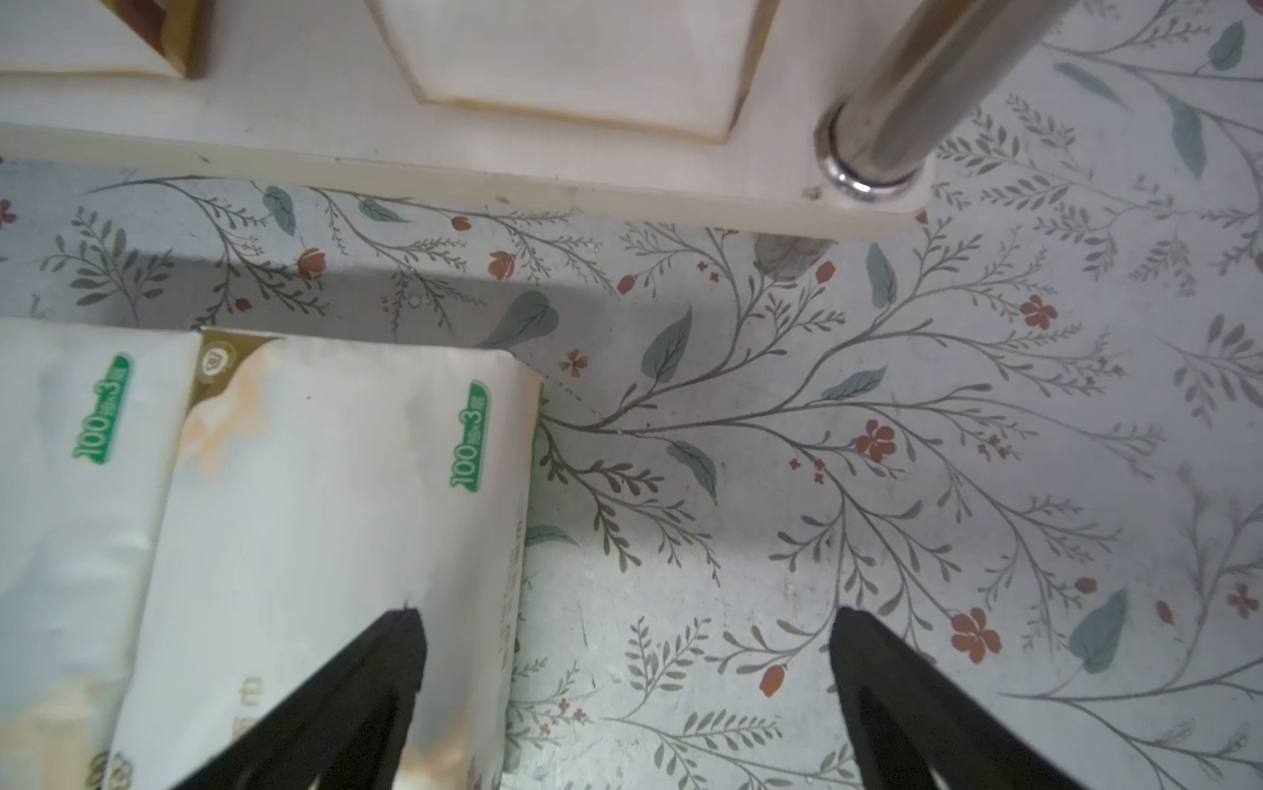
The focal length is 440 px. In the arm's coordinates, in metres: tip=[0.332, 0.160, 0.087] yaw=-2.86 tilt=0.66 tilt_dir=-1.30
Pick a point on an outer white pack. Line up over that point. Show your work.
Outer white pack: pixel (102, 396)
Going straight down, the gripper lands at: (626, 570)
Gap right in the picture ≈ -0.144 m
Gap up in the picture ≈ 0.051 m
Picture right, in the arm's axes = (cos(yaw), sin(yaw)) = (cos(-2.86), sin(-2.86)) = (-0.961, -0.278)
Picture up, in the arm's axes = (-sin(yaw), cos(yaw)) = (0.278, -0.961)
Move = gap right × picture right + gap up × picture up = -0.144 × (-0.961, -0.278) + 0.051 × (0.278, -0.961) = (0.153, -0.009) m
New position = tip + move = (0.332, 0.160) + (0.153, -0.009) = (0.485, 0.151) m
Distance to move = √(0.153² + (-0.009)²) = 0.153 m
Lined up before the move (within 0.02 m)? 0.153 ≥ 0.02, so no
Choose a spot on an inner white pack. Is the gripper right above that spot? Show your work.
Inner white pack: pixel (352, 473)
Going straight down, the gripper lands at: (626, 570)
Gap right in the picture ≈ -0.073 m
Gap up in the picture ≈ 0.033 m
Picture right, in the arm's axes = (cos(yaw), sin(yaw)) = (cos(-2.86), sin(-2.86)) = (-0.961, -0.278)
Picture up, in the arm's axes = (-sin(yaw), cos(yaw)) = (0.278, -0.961)
Move = gap right × picture right + gap up × picture up = -0.073 × (-0.961, -0.278) + 0.033 × (0.278, -0.961) = (0.079, -0.011) m
New position = tip + move = (0.332, 0.160) + (0.079, -0.011) = (0.411, 0.149) m
Distance to move = √(0.079² + (-0.011)²) = 0.080 m
Lined up (within 0.02 m)? 0.080 ≥ 0.02, so no
